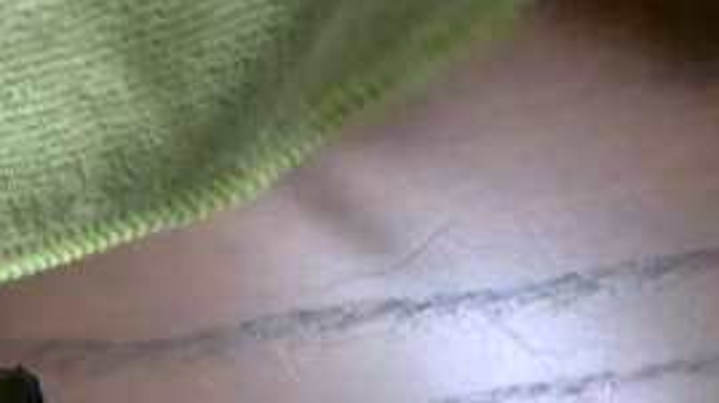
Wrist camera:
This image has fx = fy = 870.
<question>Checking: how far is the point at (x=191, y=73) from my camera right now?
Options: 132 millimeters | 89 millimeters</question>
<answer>132 millimeters</answer>
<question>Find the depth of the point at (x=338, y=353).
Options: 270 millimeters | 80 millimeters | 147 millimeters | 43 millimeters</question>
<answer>147 millimeters</answer>
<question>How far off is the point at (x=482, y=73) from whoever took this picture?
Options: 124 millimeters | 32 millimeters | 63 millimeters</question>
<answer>124 millimeters</answer>
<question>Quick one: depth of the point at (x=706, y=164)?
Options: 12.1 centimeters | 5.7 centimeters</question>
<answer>12.1 centimeters</answer>
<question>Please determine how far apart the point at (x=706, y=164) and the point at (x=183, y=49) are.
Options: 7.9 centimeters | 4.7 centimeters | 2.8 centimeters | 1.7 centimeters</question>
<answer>7.9 centimeters</answer>
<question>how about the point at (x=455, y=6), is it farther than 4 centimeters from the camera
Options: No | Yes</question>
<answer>Yes</answer>
